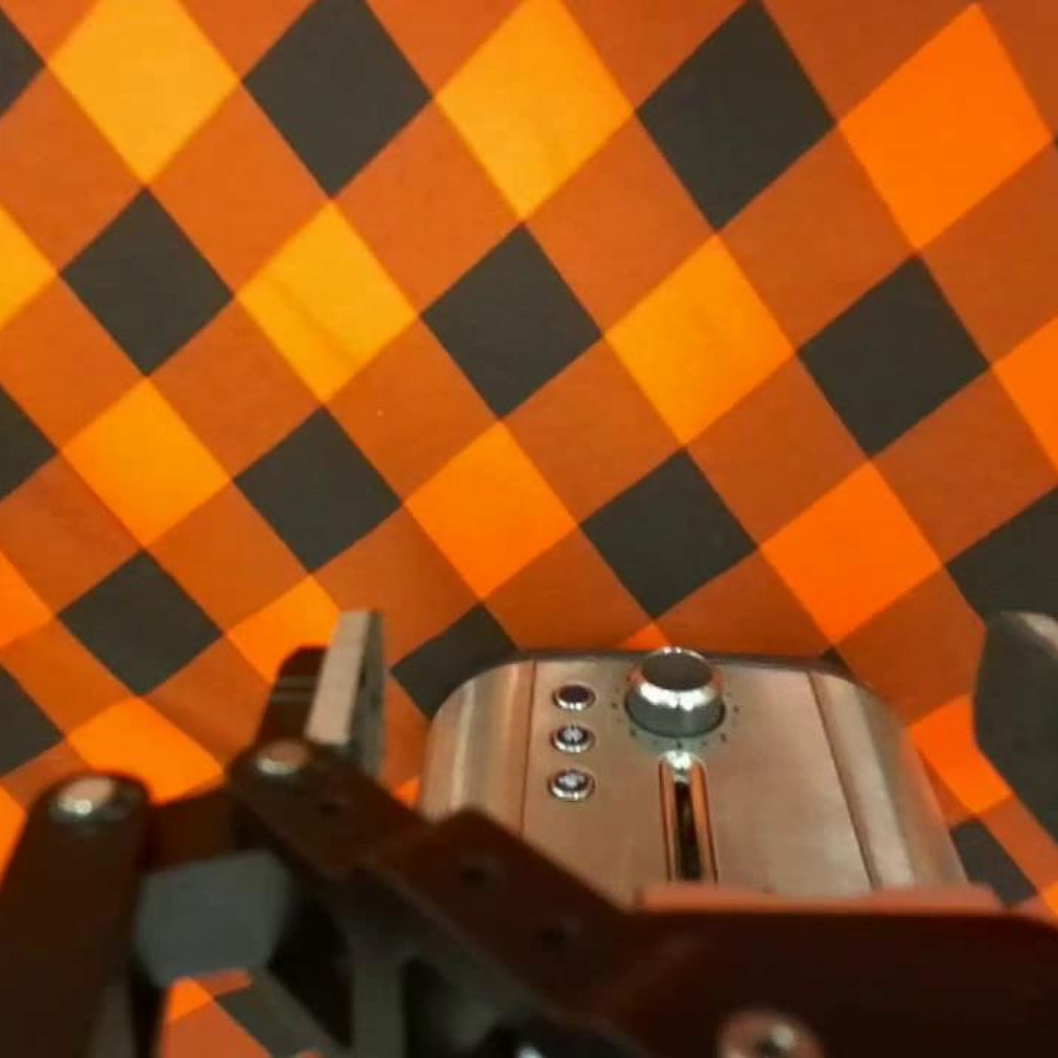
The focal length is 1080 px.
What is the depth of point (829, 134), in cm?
27.8
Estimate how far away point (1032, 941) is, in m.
0.093
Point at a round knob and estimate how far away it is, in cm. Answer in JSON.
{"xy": [678, 707], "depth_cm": 27.2}
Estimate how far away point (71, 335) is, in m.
0.327
